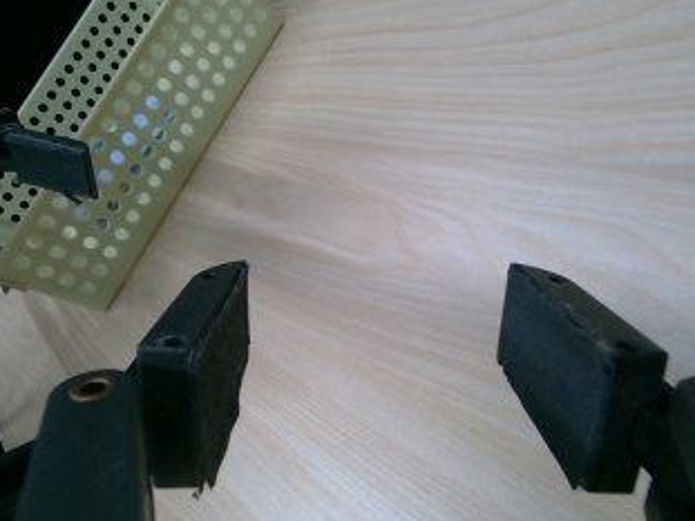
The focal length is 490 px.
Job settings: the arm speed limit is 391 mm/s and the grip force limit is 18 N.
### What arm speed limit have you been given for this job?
The arm speed limit is 391 mm/s.

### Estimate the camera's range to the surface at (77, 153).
195 mm.

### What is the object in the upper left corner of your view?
It is a plastic basket with round holes in its sides.

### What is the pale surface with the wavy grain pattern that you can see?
It is a light wooden surface, like a tabletop.

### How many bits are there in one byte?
Eight bits

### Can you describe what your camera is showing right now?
Black gripper fingers are open above a light wood-grain surface, with a perforated yellowish basket off to one side and another dark gripper part near it.

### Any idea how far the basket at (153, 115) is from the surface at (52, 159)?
143 mm.

